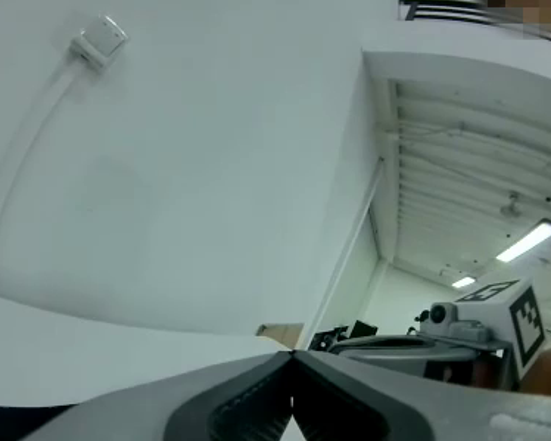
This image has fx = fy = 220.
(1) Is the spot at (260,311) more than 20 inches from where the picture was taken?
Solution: Yes.
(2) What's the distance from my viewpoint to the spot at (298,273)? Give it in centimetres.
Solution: 123.8 centimetres.
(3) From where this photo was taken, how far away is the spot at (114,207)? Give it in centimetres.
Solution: 45.4 centimetres.
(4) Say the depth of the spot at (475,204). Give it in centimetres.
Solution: 195.9 centimetres.
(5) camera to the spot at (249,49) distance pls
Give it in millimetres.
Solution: 614 millimetres.
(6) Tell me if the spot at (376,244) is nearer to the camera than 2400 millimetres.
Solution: No.
